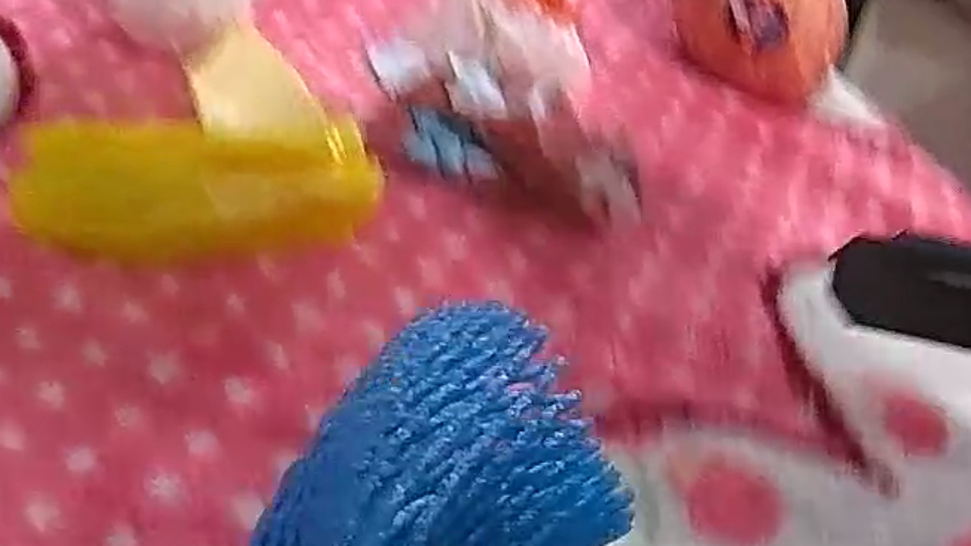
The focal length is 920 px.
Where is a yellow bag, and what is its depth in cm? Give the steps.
Pixel: (140, 195)
Edge pixels: (9, 193), (379, 191)
Apparent size = sqrt((379 - 9)^2 + (193 - 191)^2) = 370 px
True size ≈ 9.7 cm
Depth = focal length * true size / apparent size = 920 * 9.7 / 370 = 24.1 cm
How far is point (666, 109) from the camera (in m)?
0.343
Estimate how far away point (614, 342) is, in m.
0.250
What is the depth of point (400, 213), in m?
0.274
